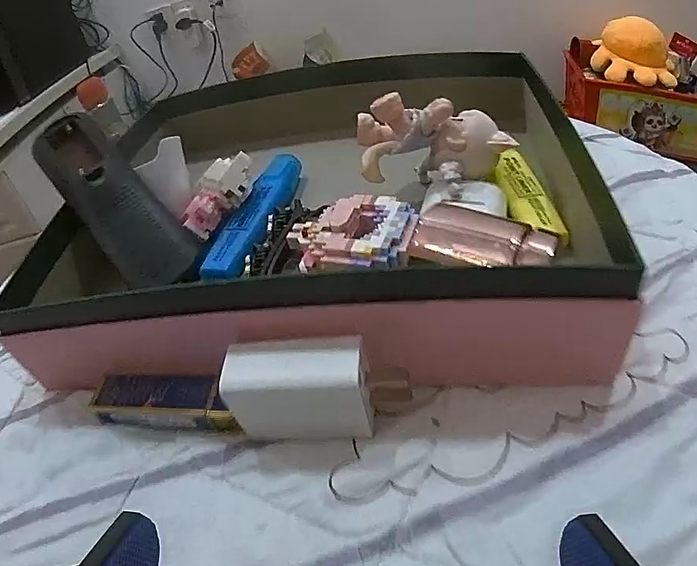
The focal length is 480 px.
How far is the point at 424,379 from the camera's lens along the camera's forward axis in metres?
0.18

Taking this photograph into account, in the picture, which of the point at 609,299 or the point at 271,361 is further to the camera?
the point at 271,361

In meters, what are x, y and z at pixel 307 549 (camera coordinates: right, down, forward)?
(-0.014, 0.088, 0.143)

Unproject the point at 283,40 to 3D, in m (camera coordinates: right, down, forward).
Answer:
(-0.161, -0.624, 1.105)

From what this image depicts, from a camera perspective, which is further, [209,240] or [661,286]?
[209,240]

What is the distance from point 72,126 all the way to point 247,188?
0.13 m

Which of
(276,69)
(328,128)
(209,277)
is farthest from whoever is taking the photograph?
(276,69)

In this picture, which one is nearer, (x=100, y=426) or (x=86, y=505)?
(x=86, y=505)

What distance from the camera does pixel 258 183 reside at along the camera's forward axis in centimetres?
28.5

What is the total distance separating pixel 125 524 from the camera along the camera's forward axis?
0.09m

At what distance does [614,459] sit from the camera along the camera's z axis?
0.14 metres

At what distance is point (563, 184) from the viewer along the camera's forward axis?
22.8 cm

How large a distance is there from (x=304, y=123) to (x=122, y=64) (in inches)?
45.21

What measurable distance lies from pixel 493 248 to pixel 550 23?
1076mm

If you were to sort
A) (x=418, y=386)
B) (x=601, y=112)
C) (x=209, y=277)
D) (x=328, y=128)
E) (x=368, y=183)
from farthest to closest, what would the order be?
(x=601, y=112) > (x=328, y=128) > (x=368, y=183) > (x=209, y=277) > (x=418, y=386)

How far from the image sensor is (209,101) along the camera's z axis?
350mm

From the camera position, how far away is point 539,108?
264 mm

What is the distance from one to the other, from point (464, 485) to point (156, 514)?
0.389 feet

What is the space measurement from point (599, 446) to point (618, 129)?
0.93 meters

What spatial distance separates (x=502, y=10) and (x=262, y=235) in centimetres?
101.3

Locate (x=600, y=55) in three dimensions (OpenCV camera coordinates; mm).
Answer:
(508, -503, 829)

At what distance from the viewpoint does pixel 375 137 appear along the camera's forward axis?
243 millimetres

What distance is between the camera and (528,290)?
0.15 m
